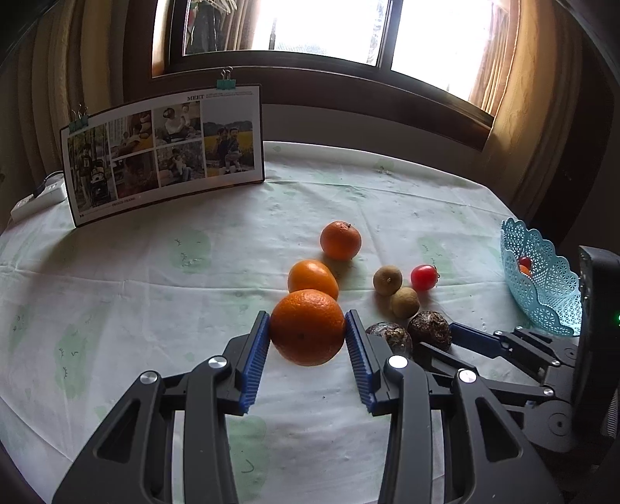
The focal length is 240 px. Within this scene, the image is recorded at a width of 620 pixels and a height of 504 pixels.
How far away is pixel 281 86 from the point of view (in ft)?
1.749

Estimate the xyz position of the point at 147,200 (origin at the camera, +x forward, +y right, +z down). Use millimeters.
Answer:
(255, -208, -73)

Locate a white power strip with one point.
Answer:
(38,201)

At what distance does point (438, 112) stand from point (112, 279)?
909mm

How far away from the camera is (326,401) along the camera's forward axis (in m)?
0.135

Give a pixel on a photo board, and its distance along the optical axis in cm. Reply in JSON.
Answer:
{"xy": [163, 155], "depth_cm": 24.2}

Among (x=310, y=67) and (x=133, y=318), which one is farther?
(x=310, y=67)

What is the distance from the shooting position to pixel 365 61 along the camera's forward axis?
0.593 m

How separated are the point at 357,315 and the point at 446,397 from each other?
59 mm

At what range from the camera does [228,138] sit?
274 mm

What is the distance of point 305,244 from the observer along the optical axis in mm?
241

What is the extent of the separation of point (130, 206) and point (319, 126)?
1.822ft

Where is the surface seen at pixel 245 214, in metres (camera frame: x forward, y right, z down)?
(0.264, -0.070, -0.047)

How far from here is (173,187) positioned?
266mm

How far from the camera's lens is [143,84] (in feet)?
1.420

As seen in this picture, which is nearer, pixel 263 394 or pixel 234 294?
pixel 263 394

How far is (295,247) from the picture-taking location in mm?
236

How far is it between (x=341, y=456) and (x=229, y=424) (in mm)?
72

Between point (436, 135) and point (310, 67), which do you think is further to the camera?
point (436, 135)
